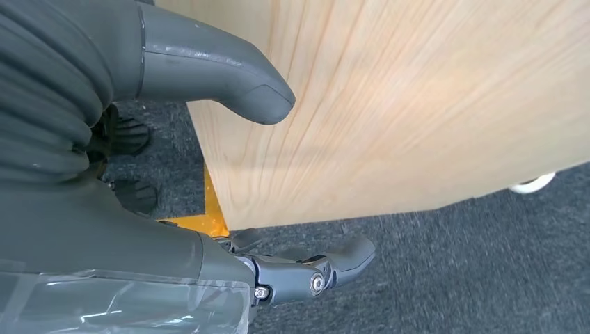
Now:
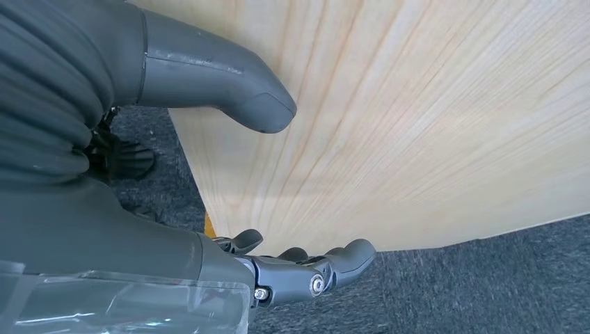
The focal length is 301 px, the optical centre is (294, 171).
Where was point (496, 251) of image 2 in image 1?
[490, 210]
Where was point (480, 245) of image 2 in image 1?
[474, 205]
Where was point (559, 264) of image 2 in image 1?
[549, 220]
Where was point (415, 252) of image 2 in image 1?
[412, 214]
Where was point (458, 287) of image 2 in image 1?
[453, 246]
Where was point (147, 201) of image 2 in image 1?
[146, 176]
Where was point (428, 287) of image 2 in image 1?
[425, 246]
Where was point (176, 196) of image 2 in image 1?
[174, 170]
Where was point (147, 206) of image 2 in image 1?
[146, 181]
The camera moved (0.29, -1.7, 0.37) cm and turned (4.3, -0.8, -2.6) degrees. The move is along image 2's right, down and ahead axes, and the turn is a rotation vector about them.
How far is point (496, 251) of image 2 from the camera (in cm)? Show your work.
Match in image 1: (490, 210)
Lens distortion: small
With the camera's turn undone = (490, 210) rotated by (-4.3, 0.8, 2.6) degrees = (496, 243)
Disparity in y = 243 - 251 = -8 px, too small to triangulate
Depth ≈ 61.1 cm
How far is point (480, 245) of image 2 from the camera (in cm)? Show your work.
Match in image 1: (474, 205)
Lens distortion: small
With the camera's turn undone = (474, 205) rotated by (-4.3, 0.8, 2.6) degrees = (480, 237)
Disparity in y = 237 - 245 = -8 px, too small to triangulate
Depth ≈ 61.1 cm
